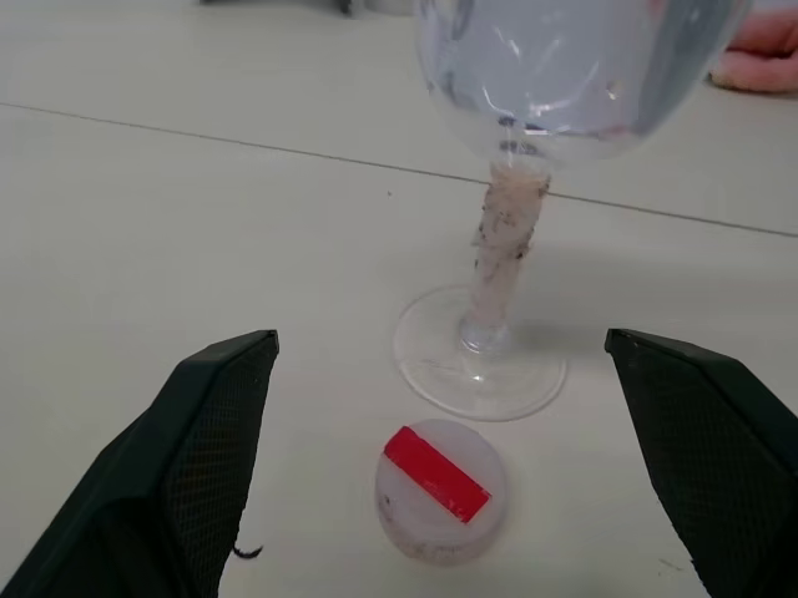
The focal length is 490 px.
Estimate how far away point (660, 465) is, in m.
0.084
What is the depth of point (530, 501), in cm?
15.3
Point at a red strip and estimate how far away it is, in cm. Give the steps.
Pixel: (414, 455)
Endpoints: (393, 439), (478, 510)
Span in the image = √((478 − 393)² + (510 − 439)²) = 111 px
Physical span ≈ 3.5 cm
Distance = focal length × physical span ÷ span in the image = 490 × 3.5 ÷ 111 = 15.5 cm
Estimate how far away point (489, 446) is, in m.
0.169
